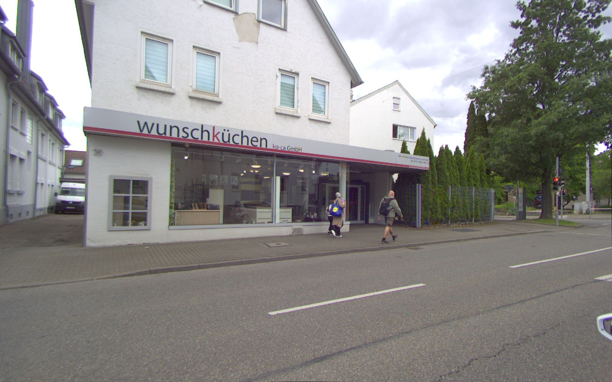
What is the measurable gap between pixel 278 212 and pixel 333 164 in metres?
3.78

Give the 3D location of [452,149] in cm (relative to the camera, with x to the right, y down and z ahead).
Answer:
(839, -244, 1829)

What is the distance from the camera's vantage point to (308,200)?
53.5ft

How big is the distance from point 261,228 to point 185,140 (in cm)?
383

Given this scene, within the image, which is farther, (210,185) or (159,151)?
(210,185)

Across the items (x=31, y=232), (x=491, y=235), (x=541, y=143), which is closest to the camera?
(x=31, y=232)

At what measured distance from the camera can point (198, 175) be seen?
13.7 m

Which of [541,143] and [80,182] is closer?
[80,182]

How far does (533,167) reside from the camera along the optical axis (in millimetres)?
23216

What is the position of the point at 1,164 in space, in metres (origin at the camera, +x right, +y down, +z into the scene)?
(-13.75, -1.24, 14.06)

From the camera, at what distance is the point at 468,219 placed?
18624mm

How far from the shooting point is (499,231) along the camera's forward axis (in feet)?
46.7

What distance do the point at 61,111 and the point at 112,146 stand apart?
90.5ft

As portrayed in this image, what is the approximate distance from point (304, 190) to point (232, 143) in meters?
6.30

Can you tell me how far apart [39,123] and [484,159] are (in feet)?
102

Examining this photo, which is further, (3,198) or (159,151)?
(3,198)

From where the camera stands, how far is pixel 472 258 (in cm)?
794

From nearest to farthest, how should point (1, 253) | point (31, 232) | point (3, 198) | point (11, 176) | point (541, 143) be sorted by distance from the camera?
1. point (1, 253)
2. point (31, 232)
3. point (3, 198)
4. point (11, 176)
5. point (541, 143)

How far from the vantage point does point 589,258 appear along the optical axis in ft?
27.1

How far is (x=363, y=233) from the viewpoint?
12344mm

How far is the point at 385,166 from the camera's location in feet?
52.5

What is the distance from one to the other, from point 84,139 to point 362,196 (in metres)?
13.2

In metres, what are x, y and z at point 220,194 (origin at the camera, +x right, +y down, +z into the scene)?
(-3.65, 0.05, 13.00)
